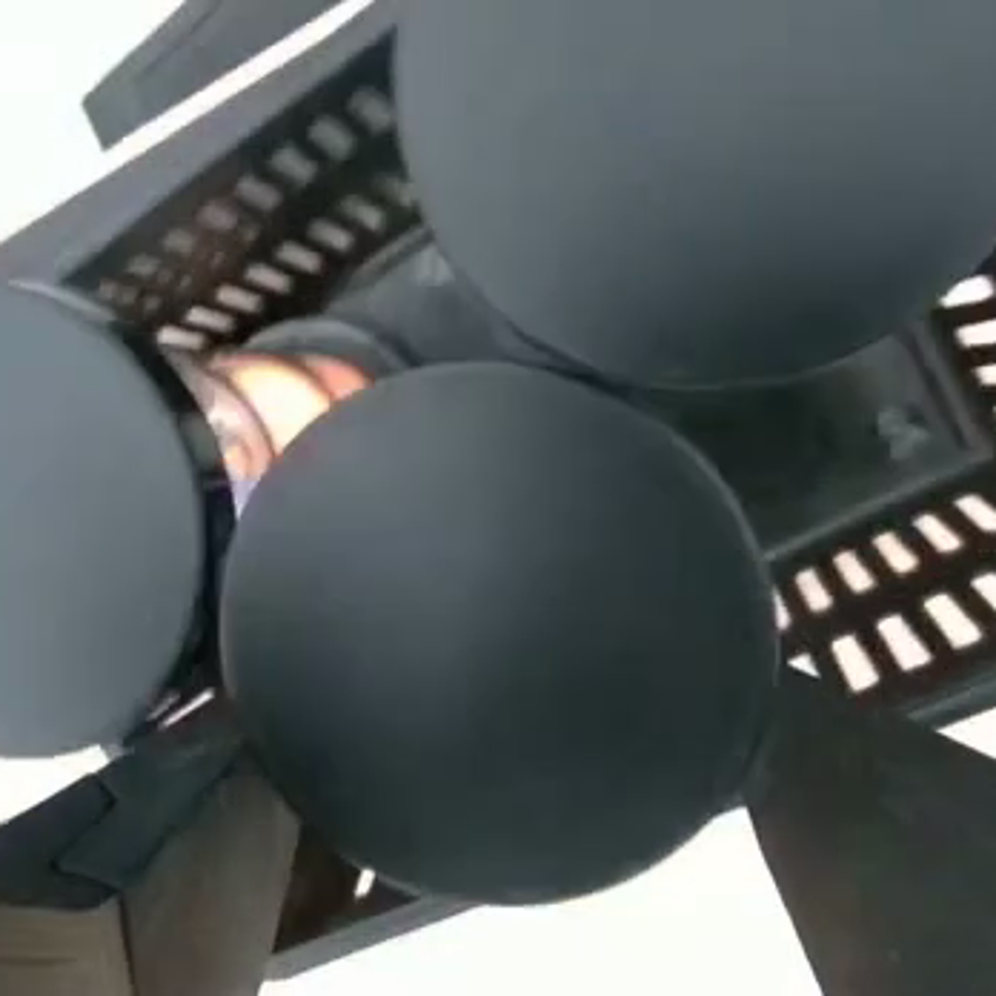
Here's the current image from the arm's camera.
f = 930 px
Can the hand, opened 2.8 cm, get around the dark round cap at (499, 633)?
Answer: No.
